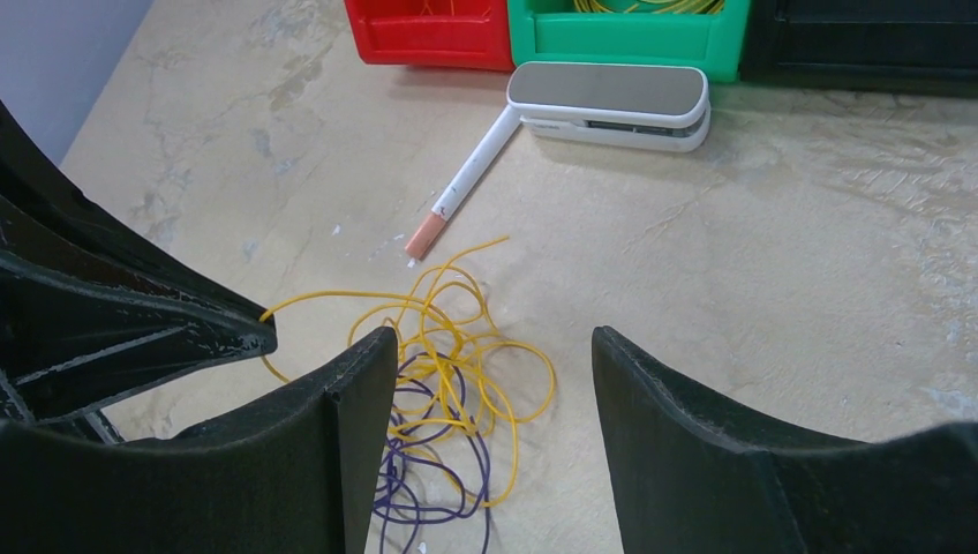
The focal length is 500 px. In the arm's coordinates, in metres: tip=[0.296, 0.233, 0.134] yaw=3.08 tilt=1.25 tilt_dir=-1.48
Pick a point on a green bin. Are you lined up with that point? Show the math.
Green bin: at (555, 34)
Where the gripper would land if lowered vertically: (593, 383)
Gap right in the picture ≈ 0.003 m
Gap up in the picture ≈ 0.178 m
Picture right, in the arm's axes = (cos(yaw), sin(yaw)) = (cos(3.08), sin(3.08)) = (-0.998, 0.062)
Picture up, in the arm's axes = (-sin(yaw), cos(yaw)) = (-0.062, -0.998)
Move = gap right × picture right + gap up × picture up = 0.003 × (-0.998, 0.062) + 0.178 × (-0.062, -0.998) = (-0.014, -0.177) m
Goal = tip + move = (0.296, 0.233) + (-0.014, -0.177) = (0.282, 0.056) m
Length of the move = √((-0.014)² + (-0.177)²) = 0.178 m
Lined up (within 0.02 m)? 0.178 ≥ 0.02, so no
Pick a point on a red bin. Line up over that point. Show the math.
Red bin: at (450, 34)
Where the gripper would land if lowered vertically: (593, 383)
Gap right in the picture ≈ -0.062 m
Gap up in the picture ≈ 0.205 m
Picture right, in the arm's axes = (cos(yaw), sin(yaw)) = (cos(3.08), sin(3.08)) = (-0.998, 0.062)
Picture up, in the arm's axes = (-sin(yaw), cos(yaw)) = (-0.062, -0.998)
Move = gap right × picture right + gap up × picture up = -0.062 × (-0.998, 0.062) + 0.205 × (-0.062, -0.998) = (0.049, -0.208) m
Goal = tip + move = (0.296, 0.233) + (0.049, -0.208) = (0.345, 0.025) m
Length of the move = √(0.049² + (-0.208)²) = 0.214 m
Lined up before the move (within 0.02 m)? 0.214 ≥ 0.02, so no
